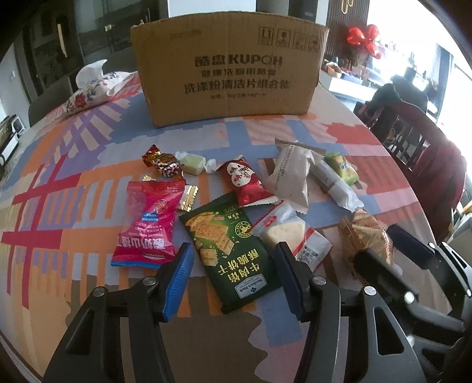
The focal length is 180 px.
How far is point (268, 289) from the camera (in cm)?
11.1
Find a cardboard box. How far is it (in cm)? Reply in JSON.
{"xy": [218, 64], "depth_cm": 16.2}
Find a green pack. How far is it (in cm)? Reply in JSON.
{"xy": [241, 272], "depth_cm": 11.5}
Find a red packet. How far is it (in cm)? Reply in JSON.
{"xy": [236, 172], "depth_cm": 15.1}
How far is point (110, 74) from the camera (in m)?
0.301
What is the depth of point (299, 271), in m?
0.082
